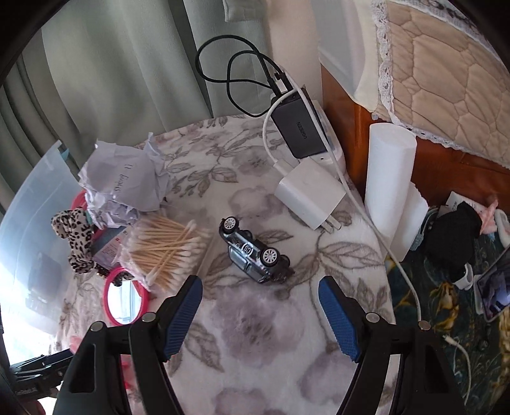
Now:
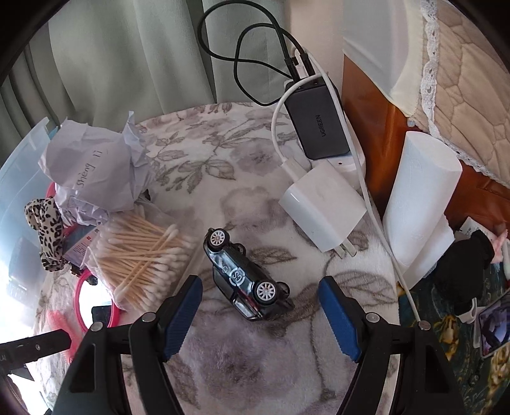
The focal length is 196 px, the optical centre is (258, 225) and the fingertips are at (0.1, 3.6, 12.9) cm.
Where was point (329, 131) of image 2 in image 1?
[308, 134]
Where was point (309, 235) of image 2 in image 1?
[301, 217]
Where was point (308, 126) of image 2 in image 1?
[292, 132]
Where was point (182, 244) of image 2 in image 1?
[201, 235]
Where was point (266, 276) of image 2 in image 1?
[269, 247]
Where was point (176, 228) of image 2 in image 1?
[195, 223]
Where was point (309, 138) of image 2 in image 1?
[294, 141]
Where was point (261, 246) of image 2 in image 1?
[264, 230]
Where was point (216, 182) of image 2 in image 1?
[222, 186]
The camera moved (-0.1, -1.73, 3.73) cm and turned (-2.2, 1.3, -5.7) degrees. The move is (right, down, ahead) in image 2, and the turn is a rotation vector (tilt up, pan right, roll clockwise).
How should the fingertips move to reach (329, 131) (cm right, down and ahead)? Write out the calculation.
Match in image 1: (308, 134)
Lens distortion: noticeable, but triangulation still works here
With the camera's turn undone = (308, 134) rotated by (2.2, -1.3, 5.7) degrees = (313, 131)
Parallax in x = 313 − 329 = -16 px
Pixels from centre = 313 − 258 = 55 px
Depth = (focal length × move right − pixels from centre × move ahead) ÷ parallax = (196 × (-0.1) − 55 × 3.73) ÷ (-16) = (-19.6 − 205.15) ÷ (-16) = -224.75 ÷ (-16) = 14.0 cm
Right of the camera ≈ 5.8 cm
Down from the camera ≈ -7.6 cm
Offset = (right, down, depth) − fingertips = (5.8, -7.6, 14.0) − (0.1, 3.6, 12.9) = (5.7, -11.2, 1.1) cm
Between the fingers? no
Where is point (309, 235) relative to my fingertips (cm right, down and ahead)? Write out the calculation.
Match in image 1: (301, 217)
Lens distortion: small
With the camera's turn undone = (301, 217) rotated by (2.2, -1.3, 5.7) degrees = (297, 214)
Parallax in y = 214 − 235 = -21 px
Pixels from centre = 214 − 225 = -11 px
Depth = (focal length × move down − pixels from centre × move ahead) ÷ parallax = (196 × (-1.73) − (-11) × 3.73) ÷ (-21) = (-339.08 − (-41.03)) ÷ (-21) = -298.05 ÷ (-21) = 14.2 cm
Right of the camera = (x − centre x) × depth ÷ focal length = (309 − 258) × 14.2 ÷ 196 = 3.7 cm
Down from the camera = (y − centre y) × depth ÷ focal length = (235 − 225) × 14.2 ÷ 196 = 0.7 cm
Offset = (right, down, depth) − fingertips = (3.7, 0.7, 14.2) − (0.1, 3.6, 12.9) = (3.6, -2.9, 1.3) cm
Between the fingers? no
